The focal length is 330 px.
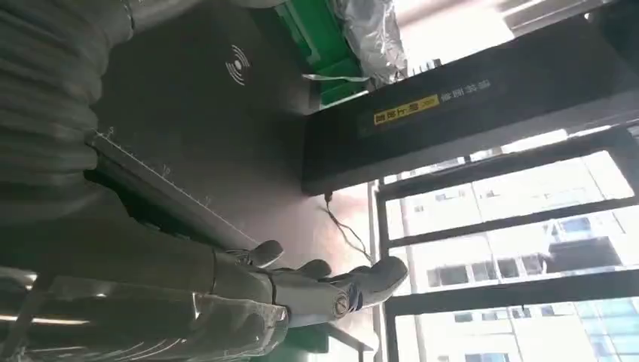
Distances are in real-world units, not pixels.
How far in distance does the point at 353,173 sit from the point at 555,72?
0.260 m

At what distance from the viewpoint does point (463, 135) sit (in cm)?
38.2

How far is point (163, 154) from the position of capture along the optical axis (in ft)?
0.827

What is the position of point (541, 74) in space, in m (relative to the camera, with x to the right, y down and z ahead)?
(0.257, -0.127, 0.375)

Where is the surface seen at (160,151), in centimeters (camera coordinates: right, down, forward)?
(-12.3, -2.4, 25.1)

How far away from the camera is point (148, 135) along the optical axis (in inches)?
9.60

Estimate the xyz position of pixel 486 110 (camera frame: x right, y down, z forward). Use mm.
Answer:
(197, -86, 385)

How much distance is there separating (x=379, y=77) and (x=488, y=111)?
29.5cm

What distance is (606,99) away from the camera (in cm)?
33.3

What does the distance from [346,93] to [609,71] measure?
16.55 inches

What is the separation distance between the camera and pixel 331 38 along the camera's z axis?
2.013 ft

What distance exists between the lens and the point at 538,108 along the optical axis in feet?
1.171

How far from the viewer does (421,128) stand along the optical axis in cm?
41.4

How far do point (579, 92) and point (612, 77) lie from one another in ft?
0.103

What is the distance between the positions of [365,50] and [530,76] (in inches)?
11.76

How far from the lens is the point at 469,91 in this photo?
409 mm

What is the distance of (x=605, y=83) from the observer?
337 mm
